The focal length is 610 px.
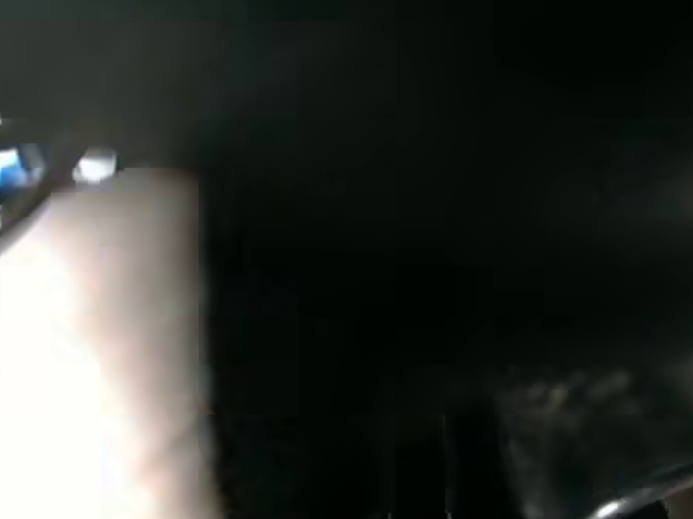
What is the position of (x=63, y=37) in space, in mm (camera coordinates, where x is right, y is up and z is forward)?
(-56, 44, 127)

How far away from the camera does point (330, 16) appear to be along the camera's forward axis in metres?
0.091

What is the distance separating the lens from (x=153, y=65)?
118 mm

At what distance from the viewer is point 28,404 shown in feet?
0.333

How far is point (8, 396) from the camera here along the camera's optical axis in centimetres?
10.2

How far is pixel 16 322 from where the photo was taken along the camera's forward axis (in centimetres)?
11.1

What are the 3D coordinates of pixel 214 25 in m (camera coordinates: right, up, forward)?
(-0.020, 0.036, 0.097)

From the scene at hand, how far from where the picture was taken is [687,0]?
0.265 ft

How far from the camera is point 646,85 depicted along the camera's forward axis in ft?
0.282

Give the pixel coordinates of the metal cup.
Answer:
[672, 501]

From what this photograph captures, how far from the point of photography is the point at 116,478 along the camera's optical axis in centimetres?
9.5

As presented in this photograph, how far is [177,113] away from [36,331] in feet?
0.161
